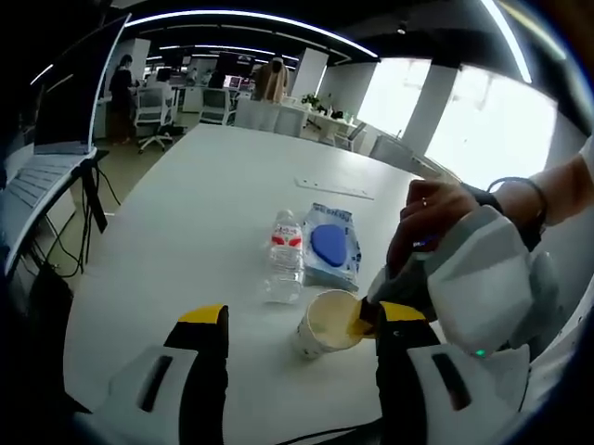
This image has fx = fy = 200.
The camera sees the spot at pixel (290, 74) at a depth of 478.8 cm.
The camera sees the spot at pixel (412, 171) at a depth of 215.6 cm.
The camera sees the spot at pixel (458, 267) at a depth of 7.6 cm.
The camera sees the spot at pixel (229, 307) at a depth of 23.0 cm.
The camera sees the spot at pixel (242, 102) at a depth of 97.1 cm.
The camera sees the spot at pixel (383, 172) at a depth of 103.6 cm.
